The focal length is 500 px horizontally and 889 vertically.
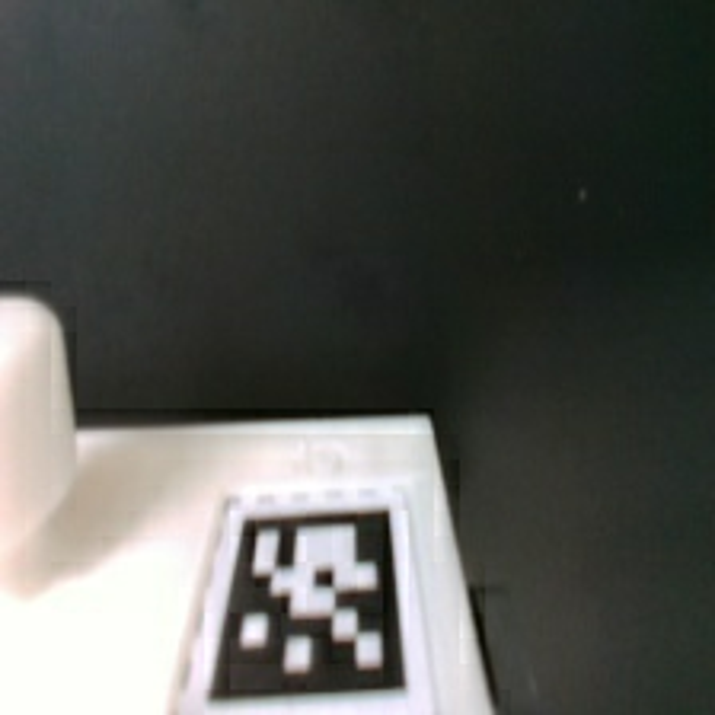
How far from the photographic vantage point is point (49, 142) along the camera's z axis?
0.284ft

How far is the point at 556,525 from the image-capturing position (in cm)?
10.3

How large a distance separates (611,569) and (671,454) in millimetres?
18

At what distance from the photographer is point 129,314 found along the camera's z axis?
0.301 ft

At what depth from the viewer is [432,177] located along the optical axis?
91mm

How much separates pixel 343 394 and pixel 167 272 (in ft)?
0.112

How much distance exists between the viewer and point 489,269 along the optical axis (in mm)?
94

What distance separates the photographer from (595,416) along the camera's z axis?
3.95 inches

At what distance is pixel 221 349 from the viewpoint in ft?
0.308

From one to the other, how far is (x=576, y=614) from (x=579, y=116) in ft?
0.189

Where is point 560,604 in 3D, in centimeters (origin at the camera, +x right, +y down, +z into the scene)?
(4.2, 3.0, 10.6)

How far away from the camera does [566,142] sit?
0.091 meters

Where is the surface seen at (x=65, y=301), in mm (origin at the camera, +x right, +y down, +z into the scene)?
(-53, -5, 91)

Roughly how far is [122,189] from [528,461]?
0.081 metres

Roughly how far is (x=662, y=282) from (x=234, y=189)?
81 mm

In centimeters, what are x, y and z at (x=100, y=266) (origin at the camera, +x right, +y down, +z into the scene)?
(-4.7, -0.9, 9.0)

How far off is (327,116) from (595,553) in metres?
0.074

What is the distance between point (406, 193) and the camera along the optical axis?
91 mm
